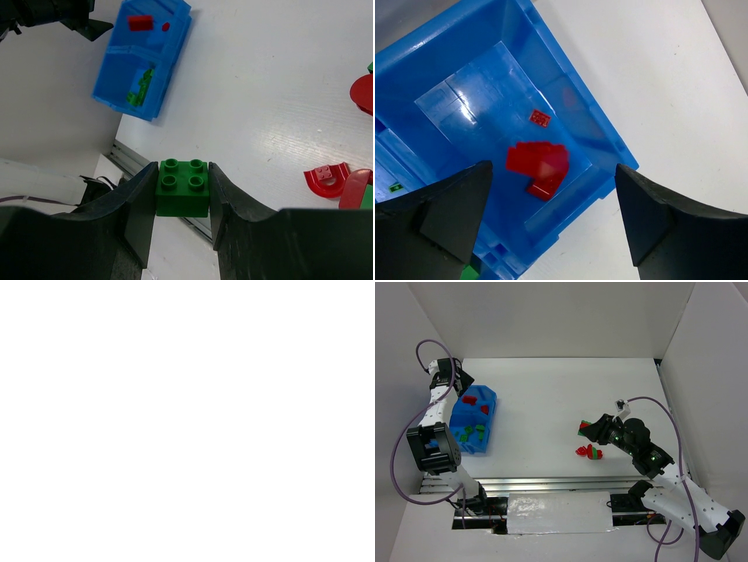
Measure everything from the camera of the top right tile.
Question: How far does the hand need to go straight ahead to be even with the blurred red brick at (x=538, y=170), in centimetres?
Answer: 6.7

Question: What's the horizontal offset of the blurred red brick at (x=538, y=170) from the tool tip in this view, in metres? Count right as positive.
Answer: -0.022

